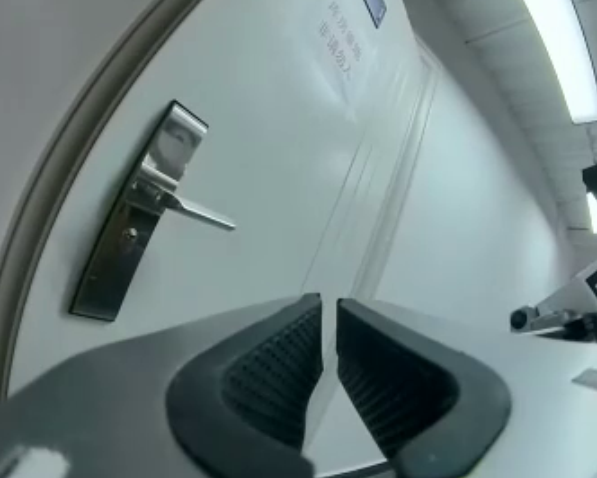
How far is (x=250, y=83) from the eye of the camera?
0.422 metres

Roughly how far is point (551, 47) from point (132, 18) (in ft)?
5.472

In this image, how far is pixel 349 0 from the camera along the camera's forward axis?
514 mm

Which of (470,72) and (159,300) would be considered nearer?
(159,300)

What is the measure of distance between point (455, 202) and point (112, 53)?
1.516m

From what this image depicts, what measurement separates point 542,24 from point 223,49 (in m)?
1.340

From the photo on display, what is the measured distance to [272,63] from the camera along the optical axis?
0.436m

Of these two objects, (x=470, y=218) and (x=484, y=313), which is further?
(x=484, y=313)

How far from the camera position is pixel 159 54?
0.297 metres

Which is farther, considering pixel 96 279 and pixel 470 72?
pixel 470 72

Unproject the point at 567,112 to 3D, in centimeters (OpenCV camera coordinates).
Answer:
(192.8, -78.4, 125.2)

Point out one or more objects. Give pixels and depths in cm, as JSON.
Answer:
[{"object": "lock plate", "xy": [133, 218], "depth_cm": 35.7}]

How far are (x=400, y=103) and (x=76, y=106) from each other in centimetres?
103.5

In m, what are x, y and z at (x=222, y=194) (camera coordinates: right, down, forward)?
(-0.135, -0.073, 0.467)

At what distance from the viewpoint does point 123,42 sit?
0.507 m

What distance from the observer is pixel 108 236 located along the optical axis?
339 millimetres

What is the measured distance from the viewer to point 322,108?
58.5cm

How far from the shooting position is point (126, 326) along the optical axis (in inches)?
16.13
